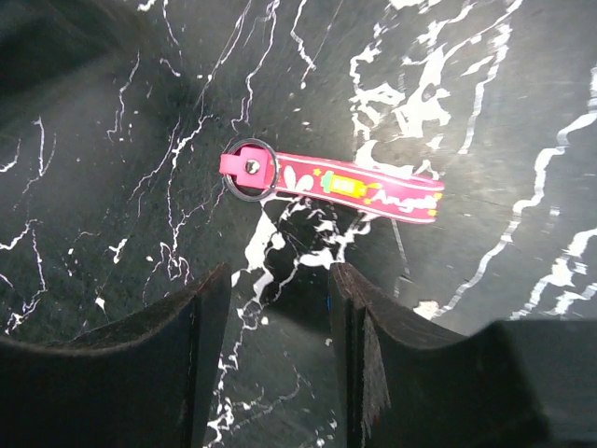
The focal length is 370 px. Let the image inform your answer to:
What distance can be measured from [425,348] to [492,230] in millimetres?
141

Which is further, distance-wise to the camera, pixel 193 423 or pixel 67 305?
pixel 67 305

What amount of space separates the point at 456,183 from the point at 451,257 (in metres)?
0.034

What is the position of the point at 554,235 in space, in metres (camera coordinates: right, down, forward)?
(0.115, 0.004, 0.163)

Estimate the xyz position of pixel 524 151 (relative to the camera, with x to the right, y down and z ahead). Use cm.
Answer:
(10.0, -3.4, 16.1)

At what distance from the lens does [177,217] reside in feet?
0.640

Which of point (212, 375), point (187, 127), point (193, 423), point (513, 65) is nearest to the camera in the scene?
point (193, 423)

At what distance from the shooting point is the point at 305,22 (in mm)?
171

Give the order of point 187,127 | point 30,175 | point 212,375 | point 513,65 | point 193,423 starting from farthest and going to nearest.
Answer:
point 30,175 → point 187,127 → point 513,65 → point 212,375 → point 193,423

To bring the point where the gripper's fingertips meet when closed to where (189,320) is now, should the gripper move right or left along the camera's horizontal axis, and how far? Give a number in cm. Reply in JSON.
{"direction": "left", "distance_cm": 1.8}

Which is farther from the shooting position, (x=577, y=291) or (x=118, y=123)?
(x=118, y=123)

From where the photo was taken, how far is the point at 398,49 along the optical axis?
0.542ft

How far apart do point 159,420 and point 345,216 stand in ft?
0.419

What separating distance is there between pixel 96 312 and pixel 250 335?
0.094 m

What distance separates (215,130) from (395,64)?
9.2cm

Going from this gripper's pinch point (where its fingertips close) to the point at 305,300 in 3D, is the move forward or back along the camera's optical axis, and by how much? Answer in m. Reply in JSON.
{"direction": "forward", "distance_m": 0.038}

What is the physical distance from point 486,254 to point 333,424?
0.384 feet

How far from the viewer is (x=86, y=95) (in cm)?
19.6

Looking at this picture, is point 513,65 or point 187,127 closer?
point 513,65

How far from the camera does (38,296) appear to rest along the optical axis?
0.715 ft

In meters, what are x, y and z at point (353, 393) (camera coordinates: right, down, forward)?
(0.014, 0.044, 0.097)

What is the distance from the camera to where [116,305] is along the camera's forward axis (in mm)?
209

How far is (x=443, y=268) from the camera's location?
6.82 inches

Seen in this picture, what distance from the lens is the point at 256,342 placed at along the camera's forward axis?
0.196m

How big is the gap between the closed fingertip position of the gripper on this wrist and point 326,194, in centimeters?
4.5

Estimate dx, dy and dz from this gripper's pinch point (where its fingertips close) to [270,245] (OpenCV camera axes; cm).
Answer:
(-0.6, -0.8, 3.8)

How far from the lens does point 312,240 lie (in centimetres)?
18.3
